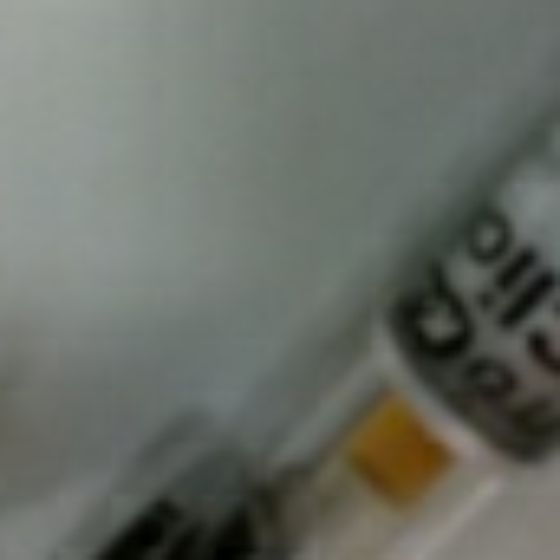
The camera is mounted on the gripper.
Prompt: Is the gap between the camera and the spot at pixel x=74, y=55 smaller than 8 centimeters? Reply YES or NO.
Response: YES

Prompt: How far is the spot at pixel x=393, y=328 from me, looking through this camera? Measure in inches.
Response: 2.0

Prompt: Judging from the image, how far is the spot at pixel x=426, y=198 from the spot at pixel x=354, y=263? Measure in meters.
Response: 0.006

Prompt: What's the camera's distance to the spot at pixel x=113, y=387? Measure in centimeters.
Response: 6.1

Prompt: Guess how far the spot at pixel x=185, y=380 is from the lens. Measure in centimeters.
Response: 6.1

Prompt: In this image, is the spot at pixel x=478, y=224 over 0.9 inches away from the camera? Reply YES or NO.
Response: YES

